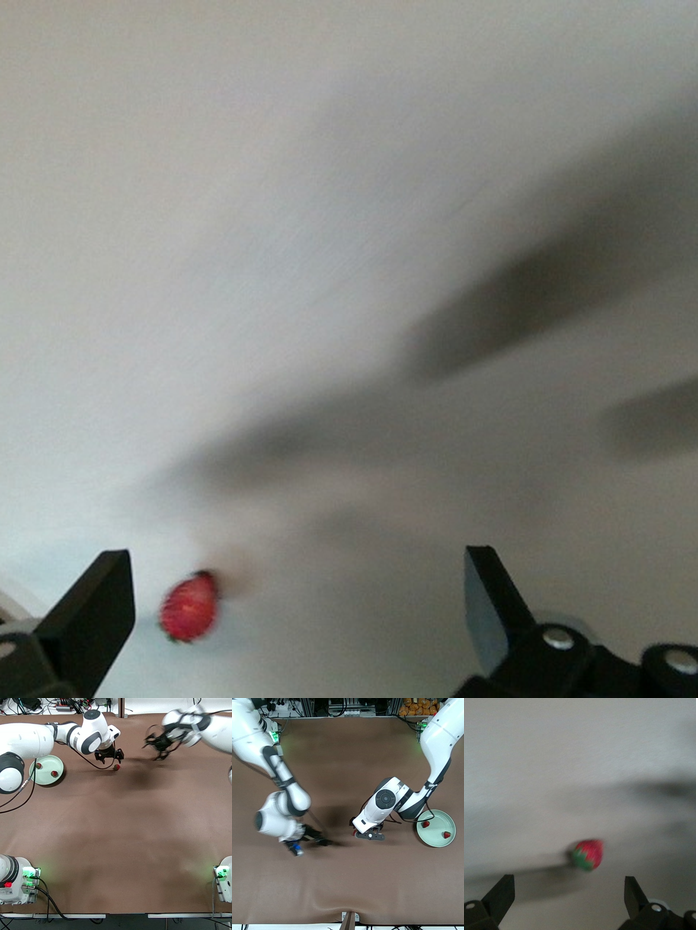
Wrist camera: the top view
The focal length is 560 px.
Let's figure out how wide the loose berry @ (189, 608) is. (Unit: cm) 4.0
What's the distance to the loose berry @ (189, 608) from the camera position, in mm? 307
